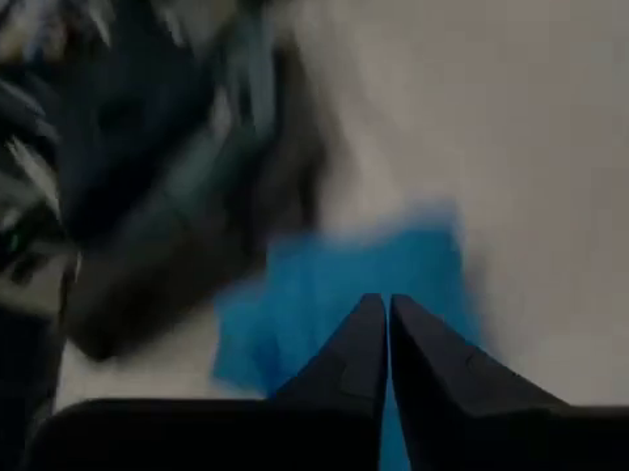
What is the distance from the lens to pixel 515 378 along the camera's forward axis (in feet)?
0.203

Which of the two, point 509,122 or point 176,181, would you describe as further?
point 176,181

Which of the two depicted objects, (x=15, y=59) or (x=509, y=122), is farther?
(x=15, y=59)

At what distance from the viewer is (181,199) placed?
317 mm

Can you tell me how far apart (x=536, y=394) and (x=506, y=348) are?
0.471ft

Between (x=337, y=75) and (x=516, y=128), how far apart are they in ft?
0.600

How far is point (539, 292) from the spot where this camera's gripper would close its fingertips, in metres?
0.116

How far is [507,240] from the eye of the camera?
207mm

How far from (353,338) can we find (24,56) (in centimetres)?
60.5

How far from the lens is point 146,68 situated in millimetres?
367

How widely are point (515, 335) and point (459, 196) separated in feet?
0.276

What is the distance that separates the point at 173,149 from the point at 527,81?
0.820 feet

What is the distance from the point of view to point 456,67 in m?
0.281

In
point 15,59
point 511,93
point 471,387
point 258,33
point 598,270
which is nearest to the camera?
point 471,387

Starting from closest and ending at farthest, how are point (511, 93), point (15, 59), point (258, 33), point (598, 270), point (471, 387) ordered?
point (471, 387)
point (598, 270)
point (511, 93)
point (258, 33)
point (15, 59)

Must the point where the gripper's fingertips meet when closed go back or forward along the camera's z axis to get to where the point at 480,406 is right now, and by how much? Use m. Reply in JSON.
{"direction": "back", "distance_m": 0.054}

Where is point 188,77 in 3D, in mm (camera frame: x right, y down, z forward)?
(-101, -127, 348)

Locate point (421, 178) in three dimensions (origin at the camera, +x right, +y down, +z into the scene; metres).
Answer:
(0.066, -0.035, 0.259)

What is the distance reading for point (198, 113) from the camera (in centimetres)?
33.3

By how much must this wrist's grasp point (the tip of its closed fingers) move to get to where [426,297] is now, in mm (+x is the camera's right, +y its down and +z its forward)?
(39, 12, 101)

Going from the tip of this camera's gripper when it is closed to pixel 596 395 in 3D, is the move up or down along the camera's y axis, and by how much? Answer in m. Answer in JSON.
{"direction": "down", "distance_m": 0.044}

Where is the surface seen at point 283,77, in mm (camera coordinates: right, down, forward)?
(-24, -127, 344)

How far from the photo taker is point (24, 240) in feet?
2.370

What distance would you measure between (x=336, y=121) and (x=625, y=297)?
23.8 cm

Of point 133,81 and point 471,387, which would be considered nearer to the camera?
point 471,387

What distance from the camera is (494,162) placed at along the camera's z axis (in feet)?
0.757

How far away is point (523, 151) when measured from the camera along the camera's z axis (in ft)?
0.729
